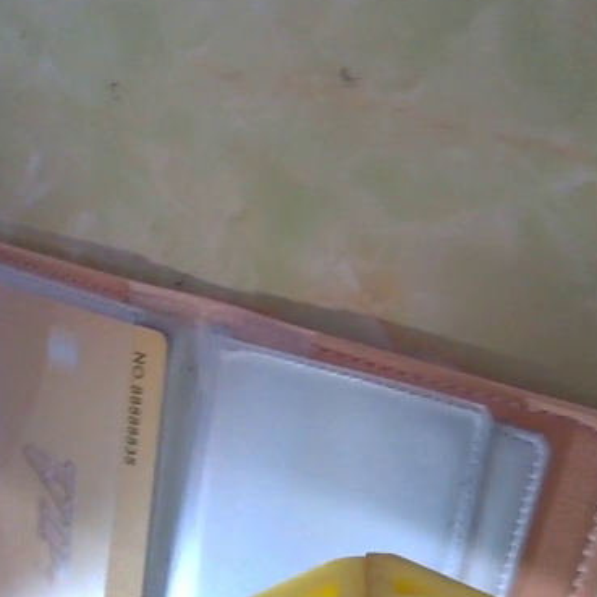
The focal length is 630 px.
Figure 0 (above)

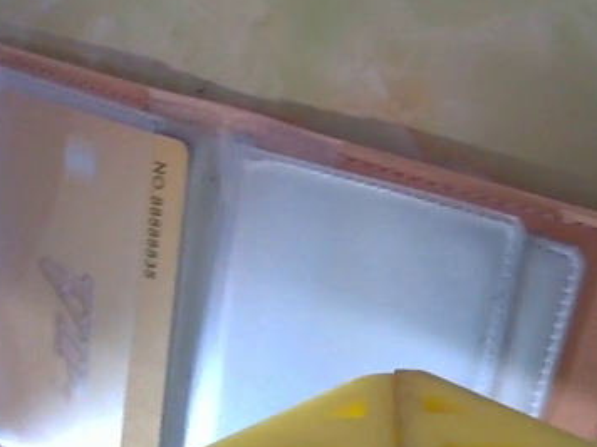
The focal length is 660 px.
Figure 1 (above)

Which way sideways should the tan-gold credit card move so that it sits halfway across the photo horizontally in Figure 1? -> right
